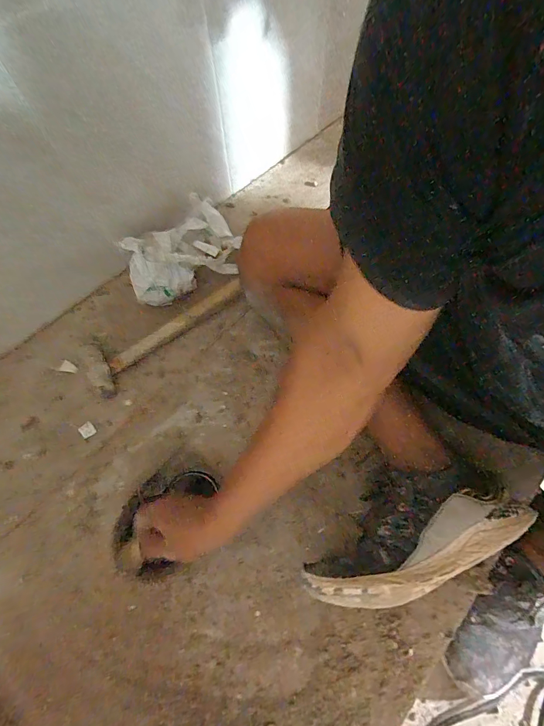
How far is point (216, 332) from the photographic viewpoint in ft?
1.86

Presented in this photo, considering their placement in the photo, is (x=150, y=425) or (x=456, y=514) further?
(x=150, y=425)

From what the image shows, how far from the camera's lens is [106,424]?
20.34 inches

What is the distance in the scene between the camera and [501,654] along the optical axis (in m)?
0.45

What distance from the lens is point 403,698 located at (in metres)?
0.40

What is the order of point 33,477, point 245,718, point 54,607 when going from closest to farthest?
point 245,718 → point 54,607 → point 33,477

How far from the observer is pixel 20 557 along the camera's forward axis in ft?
1.49

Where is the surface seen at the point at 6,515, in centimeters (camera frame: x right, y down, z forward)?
(-36.1, 20.7, 46.8)

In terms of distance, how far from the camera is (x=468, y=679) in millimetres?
442

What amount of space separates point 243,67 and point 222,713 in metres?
0.90

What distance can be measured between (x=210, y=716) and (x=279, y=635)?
10.9 centimetres

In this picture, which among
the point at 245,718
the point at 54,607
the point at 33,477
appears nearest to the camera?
the point at 245,718

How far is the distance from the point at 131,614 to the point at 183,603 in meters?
0.07

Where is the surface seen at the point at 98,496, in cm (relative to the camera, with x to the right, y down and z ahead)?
(-24.2, 18.7, 48.0)

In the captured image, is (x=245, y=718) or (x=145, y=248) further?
(x=145, y=248)

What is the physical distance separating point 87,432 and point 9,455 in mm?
111

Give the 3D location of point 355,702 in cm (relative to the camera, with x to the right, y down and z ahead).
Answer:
(9.5, 38.8, 39.4)

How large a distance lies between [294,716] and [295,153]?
91.0 centimetres

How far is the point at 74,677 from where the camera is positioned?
40.8 cm

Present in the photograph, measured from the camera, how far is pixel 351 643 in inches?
16.35

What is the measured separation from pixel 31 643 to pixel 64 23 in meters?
0.68

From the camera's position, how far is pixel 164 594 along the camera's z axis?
439 millimetres
